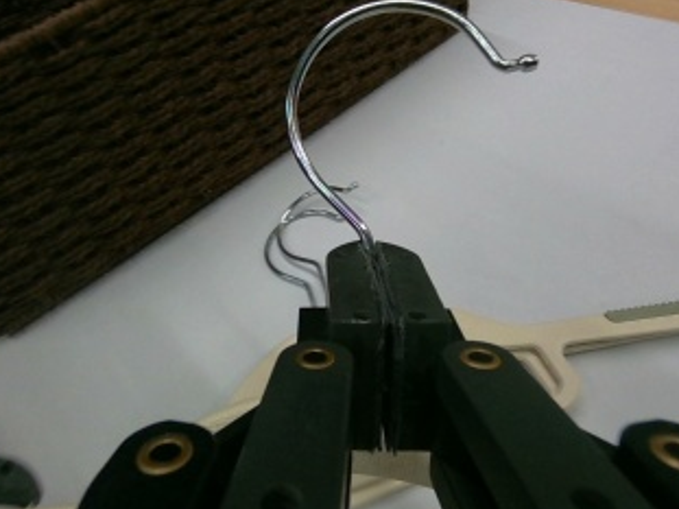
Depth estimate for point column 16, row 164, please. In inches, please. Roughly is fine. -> 8 inches.
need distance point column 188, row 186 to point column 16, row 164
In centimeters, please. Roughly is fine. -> 8 centimeters.
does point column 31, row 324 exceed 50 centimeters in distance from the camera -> No.
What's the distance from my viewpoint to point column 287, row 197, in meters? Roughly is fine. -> 0.28 meters.
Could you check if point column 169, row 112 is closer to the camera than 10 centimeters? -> No.
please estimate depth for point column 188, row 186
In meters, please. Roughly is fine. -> 0.26 meters.
